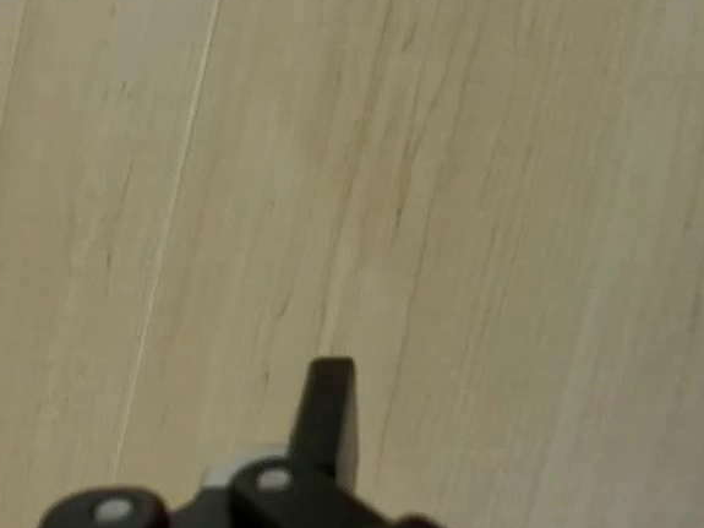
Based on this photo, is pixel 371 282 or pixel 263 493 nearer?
pixel 263 493

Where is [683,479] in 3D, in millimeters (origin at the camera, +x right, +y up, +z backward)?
(80, -52, -207)

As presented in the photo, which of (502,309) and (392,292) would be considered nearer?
(502,309)

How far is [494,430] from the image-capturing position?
255 millimetres

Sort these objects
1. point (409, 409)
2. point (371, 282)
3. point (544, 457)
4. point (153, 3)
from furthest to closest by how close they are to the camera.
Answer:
point (153, 3), point (371, 282), point (409, 409), point (544, 457)

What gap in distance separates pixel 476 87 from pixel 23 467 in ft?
1.198

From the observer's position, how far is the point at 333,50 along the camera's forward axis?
13.47 inches

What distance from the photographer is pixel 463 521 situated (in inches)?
10.17

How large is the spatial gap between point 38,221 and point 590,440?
1.326 ft

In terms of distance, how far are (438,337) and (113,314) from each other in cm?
22.8

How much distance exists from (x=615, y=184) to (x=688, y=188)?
0.022 m

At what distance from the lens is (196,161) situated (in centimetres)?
41.1

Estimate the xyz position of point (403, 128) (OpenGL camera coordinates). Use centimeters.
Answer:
(1.8, 4.6, -30.5)

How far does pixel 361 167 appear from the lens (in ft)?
1.047

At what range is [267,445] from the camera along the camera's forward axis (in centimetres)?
33.8

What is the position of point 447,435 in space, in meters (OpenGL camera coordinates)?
(0.029, -0.052, -0.269)

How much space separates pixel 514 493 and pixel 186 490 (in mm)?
179

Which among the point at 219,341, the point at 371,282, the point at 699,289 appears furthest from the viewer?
the point at 219,341

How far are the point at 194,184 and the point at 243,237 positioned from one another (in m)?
0.051

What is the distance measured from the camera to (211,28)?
41.8cm

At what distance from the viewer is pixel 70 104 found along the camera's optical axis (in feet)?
1.743

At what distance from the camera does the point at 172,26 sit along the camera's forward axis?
1.469 feet

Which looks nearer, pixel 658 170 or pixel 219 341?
pixel 658 170
